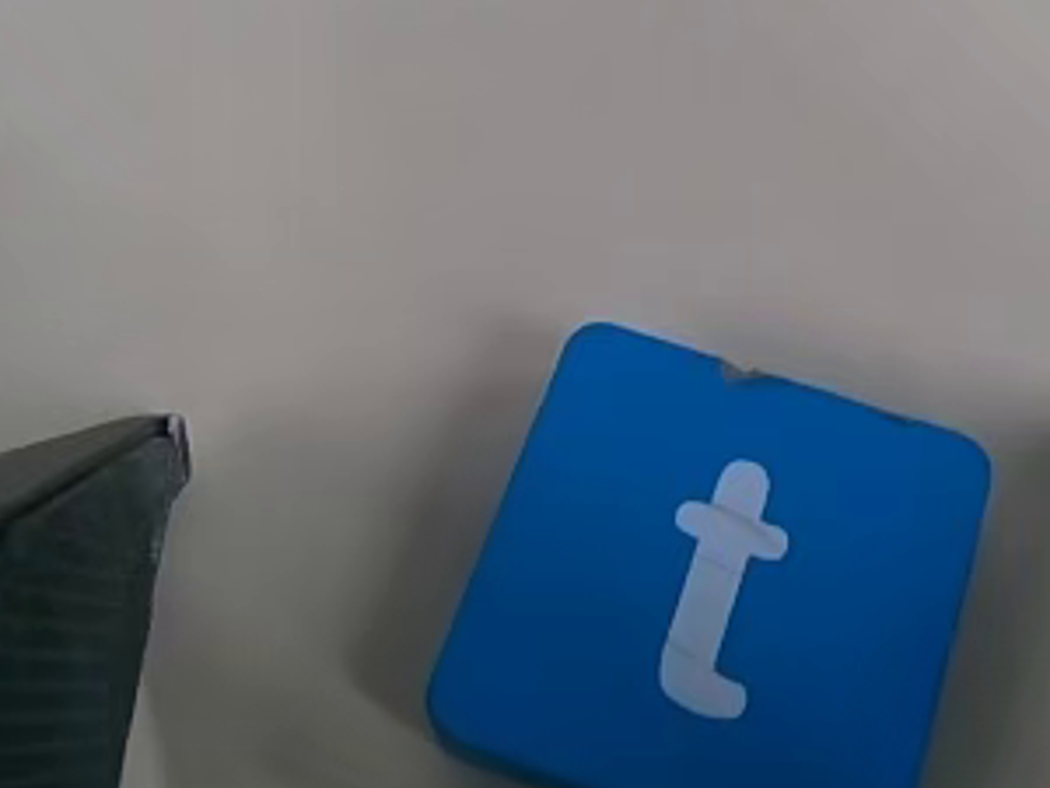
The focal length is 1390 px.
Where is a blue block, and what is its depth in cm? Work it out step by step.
Location: (701, 639)
Opposite edges: (496, 532), (938, 679)
Apparent size = √((938 - 496)² + (679 - 532)²) = 466 px
True size ≈ 3.0 cm
Depth = focal length × true size / apparent size = 1390 × 3.0 / 466 = 8.9 cm
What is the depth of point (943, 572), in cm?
9.3
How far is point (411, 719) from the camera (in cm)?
10.1
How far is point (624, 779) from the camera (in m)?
0.086
